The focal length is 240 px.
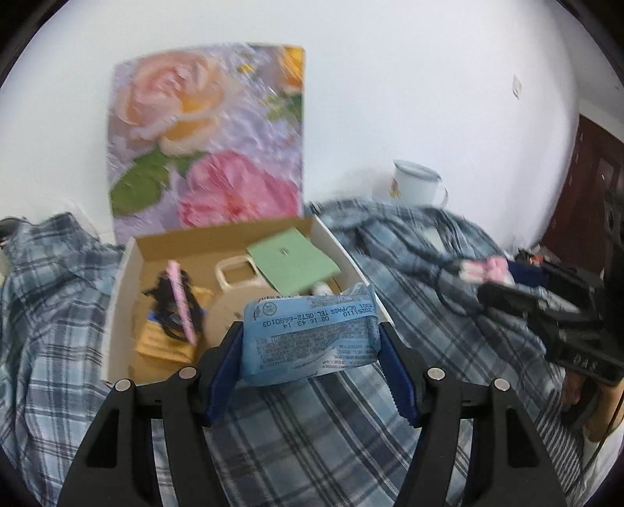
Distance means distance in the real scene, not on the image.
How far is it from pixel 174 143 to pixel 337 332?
0.32 meters

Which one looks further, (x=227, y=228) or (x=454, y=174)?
(x=454, y=174)

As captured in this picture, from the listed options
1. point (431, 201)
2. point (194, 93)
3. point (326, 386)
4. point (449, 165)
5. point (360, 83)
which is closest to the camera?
point (326, 386)

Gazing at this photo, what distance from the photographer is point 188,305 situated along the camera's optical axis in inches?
7.56

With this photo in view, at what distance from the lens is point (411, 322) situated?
24.8cm

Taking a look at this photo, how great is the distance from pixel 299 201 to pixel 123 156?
0.28 metres

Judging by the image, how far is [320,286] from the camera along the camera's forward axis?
251mm

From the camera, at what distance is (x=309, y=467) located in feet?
0.42

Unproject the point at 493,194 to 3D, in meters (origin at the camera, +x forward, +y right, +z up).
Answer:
(0.830, 0.829, 0.311)

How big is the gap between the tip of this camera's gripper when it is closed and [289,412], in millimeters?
91

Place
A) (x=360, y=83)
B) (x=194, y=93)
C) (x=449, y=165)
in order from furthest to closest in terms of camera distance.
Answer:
1. (x=449, y=165)
2. (x=360, y=83)
3. (x=194, y=93)

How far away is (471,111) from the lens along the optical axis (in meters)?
0.52

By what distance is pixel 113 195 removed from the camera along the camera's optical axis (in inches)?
9.63

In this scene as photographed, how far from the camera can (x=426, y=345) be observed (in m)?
0.22

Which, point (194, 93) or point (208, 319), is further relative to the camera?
point (194, 93)

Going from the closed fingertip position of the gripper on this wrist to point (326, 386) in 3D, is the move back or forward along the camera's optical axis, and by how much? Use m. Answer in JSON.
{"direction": "forward", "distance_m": 0.054}

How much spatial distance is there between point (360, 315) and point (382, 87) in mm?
512

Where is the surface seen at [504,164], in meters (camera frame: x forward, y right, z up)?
(0.749, 0.867, 0.444)

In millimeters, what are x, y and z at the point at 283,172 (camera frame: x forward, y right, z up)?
(333, -42, 132)

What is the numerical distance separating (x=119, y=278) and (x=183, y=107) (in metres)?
0.24

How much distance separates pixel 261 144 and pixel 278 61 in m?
0.14

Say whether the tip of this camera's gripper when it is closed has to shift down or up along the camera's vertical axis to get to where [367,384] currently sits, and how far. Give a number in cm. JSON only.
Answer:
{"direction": "down", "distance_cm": 7.2}

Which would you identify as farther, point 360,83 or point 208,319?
point 360,83

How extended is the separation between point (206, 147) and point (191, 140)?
2.5 cm

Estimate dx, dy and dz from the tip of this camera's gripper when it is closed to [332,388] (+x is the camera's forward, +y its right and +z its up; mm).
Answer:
(53, 18, -72)

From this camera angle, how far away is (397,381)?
0.08 m

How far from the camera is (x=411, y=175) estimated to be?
41.8cm
